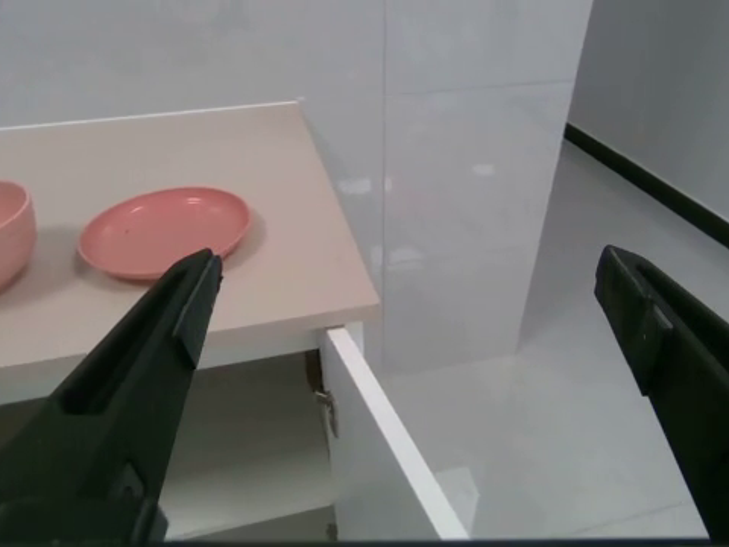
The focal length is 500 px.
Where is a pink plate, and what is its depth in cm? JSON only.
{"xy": [176, 221], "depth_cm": 54.0}
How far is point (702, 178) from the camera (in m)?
1.669
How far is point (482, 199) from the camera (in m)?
1.148
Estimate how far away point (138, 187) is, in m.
0.590
